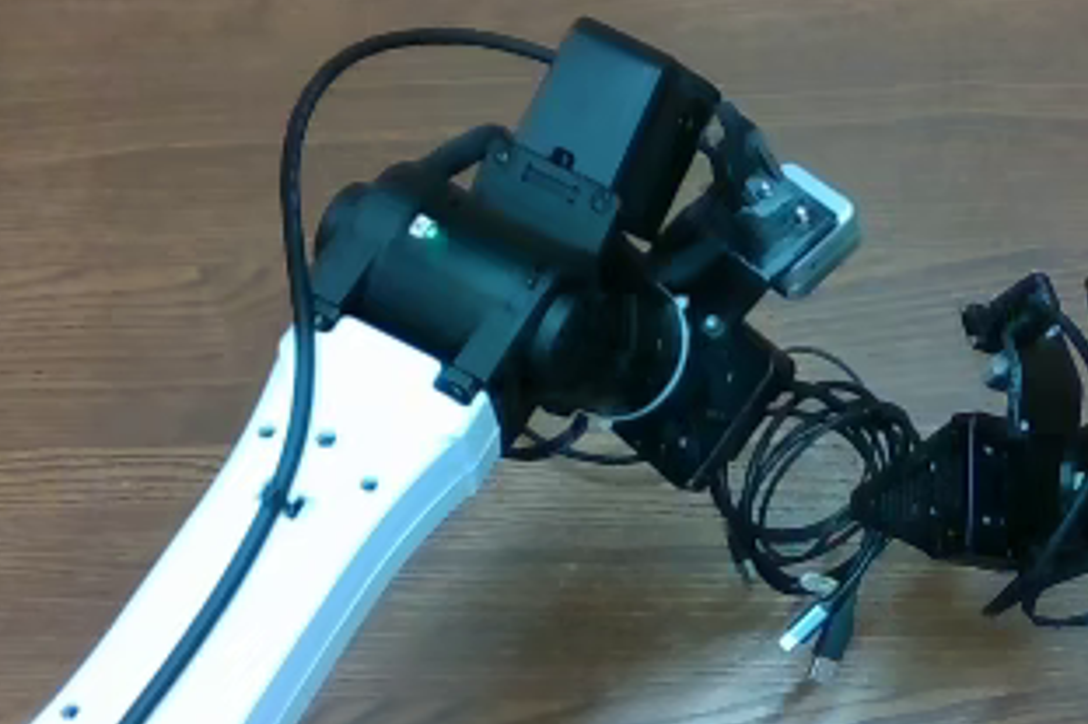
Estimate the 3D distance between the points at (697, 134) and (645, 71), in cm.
4.2
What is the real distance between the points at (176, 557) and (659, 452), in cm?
23.7
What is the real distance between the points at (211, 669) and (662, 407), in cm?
24.0
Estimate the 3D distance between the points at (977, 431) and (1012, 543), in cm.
5.5
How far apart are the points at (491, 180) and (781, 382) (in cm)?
15.0
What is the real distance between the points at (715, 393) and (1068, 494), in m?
0.178
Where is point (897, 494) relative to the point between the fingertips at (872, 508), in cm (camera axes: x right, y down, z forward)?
1.0, -0.7, -1.9
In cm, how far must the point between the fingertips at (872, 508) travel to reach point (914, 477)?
3.9
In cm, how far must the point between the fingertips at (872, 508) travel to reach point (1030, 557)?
10.3
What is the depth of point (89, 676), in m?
0.427
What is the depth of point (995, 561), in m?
0.726
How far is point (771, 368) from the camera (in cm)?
61.5
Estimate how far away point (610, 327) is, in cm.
52.5
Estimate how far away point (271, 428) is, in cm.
45.5
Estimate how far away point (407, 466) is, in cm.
45.2
